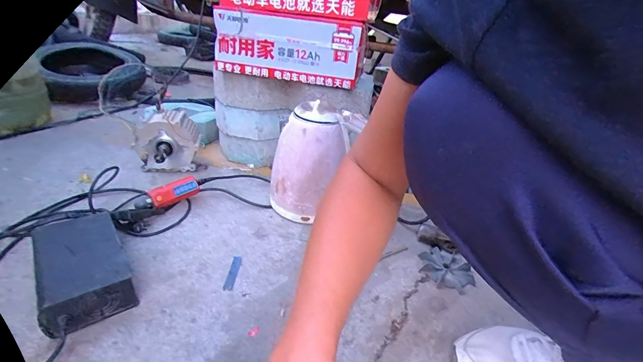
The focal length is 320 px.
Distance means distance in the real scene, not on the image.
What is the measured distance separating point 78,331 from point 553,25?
537mm

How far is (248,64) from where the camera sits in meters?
0.704

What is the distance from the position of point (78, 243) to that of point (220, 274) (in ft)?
0.656

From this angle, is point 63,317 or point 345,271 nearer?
point 345,271

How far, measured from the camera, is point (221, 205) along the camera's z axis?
2.124 ft

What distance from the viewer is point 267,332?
433mm

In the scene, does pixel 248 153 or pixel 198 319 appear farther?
pixel 248 153

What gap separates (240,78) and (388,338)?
1.945 ft

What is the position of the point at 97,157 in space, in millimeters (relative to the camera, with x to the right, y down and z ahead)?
(-522, -55, 754)

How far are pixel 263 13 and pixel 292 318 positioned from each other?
2.033 ft

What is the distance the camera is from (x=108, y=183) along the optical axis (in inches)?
25.82

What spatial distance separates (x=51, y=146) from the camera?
75.1 cm

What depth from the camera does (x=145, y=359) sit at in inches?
15.02

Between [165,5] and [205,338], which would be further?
[165,5]

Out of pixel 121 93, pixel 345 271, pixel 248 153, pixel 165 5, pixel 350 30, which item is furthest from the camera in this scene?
pixel 165 5

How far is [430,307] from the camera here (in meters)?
0.493

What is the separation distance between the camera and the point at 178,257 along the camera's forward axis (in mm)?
525

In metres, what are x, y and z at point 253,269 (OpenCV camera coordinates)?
(-0.110, 0.144, 0.526)

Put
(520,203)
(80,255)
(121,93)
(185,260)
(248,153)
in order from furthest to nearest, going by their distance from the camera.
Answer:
(121,93) > (248,153) > (185,260) > (80,255) > (520,203)

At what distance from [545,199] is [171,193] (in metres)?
0.608

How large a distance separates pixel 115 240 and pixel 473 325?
0.528 m

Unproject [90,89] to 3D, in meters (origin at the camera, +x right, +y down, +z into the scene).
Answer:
(-0.711, -0.282, 0.995)

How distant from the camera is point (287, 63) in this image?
69.0 cm
